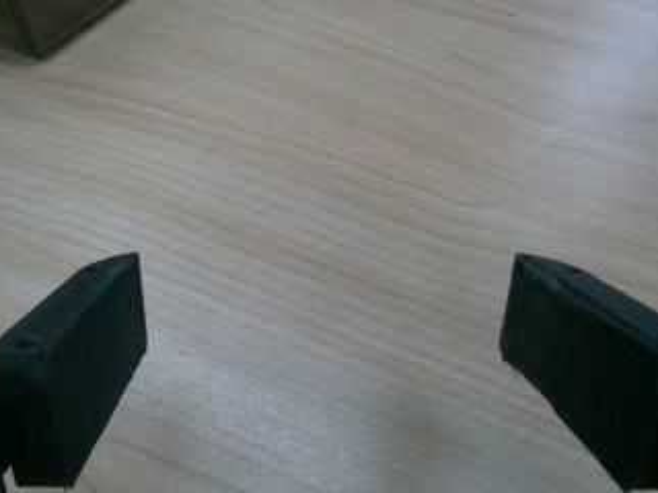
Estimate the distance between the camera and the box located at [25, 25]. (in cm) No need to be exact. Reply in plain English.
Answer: The estimated depth of the box located at [25, 25] from the camera is 17 centimeters.
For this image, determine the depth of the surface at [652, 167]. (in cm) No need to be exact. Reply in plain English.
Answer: The depth of the surface at [652, 167] is 20 centimeters.
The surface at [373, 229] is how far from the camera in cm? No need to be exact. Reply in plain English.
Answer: By my estimate, the surface at [373, 229] is 16 centimeters from the camera.
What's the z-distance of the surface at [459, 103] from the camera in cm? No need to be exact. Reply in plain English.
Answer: The distance from the camera to the surface at [459, 103] comes out to 21 centimeters.
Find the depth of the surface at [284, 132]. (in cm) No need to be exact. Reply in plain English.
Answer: Seen from the camera, the surface at [284, 132] lies at a depth of 18 centimeters.
